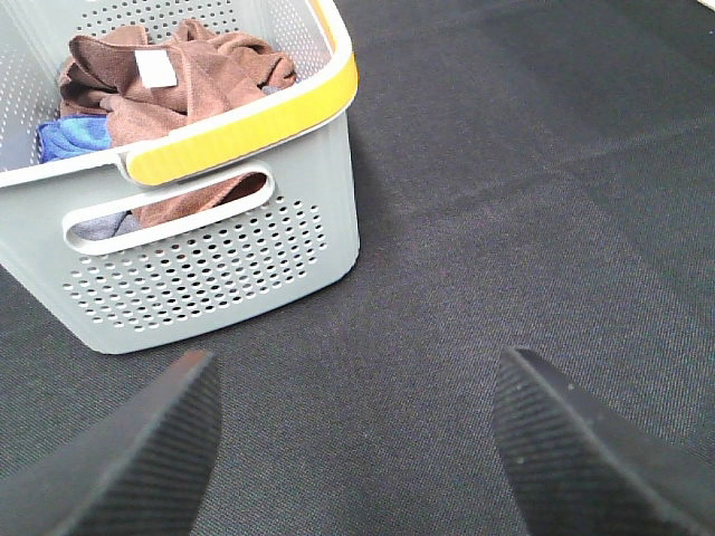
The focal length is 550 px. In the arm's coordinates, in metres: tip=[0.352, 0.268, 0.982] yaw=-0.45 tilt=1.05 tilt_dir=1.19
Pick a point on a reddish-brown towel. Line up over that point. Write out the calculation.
Reddish-brown towel: pixel (212, 69)
Where the gripper would land: below the picture
Gap right in the picture ≈ -0.145 m
Gap up in the picture ≈ 0.393 m
Picture right, in the arm's axes = (cos(yaw), sin(yaw)) = (cos(-0.45), sin(-0.45)) = (0.900, -0.435)
Picture up, in the arm's axes = (-sin(yaw), cos(yaw)) = (0.435, 0.900)
Move = gap right × picture right + gap up × picture up = -0.145 × (0.900, -0.435) + 0.393 × (0.435, 0.900) = (0.040, 0.417) m
Goal = tip + move = (0.352, 0.268) + (0.040, 0.417) = (0.392, 0.685) m
Length of the move = √(0.040² + 0.417²) = 0.419 m
Already lined up (within 0.02 m)? 0.419 ≥ 0.02, so no
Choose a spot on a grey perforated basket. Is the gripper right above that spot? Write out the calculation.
Grey perforated basket: pixel (223, 268)
Where the gripper would land: below the picture
Gap right in the picture ≈ -0.106 m
Gap up in the picture ≈ 0.173 m
Picture right, in the arm's axes = (cos(yaw), sin(yaw)) = (cos(-0.45), sin(-0.45)) = (0.900, -0.435)
Picture up, in the arm's axes = (-sin(yaw), cos(yaw)) = (0.435, 0.900)
Move = gap right × picture right + gap up × picture up = -0.106 × (0.900, -0.435) + 0.173 × (0.435, 0.900) = (-0.020, 0.202) m
Goal = tip + move = (0.352, 0.268) + (-0.020, 0.202) = (0.332, 0.470) m
Length of the move = √((-0.020)² + 0.202²) = 0.203 m
Lined up (within 0.02 m)? 0.203 ≥ 0.02, so no
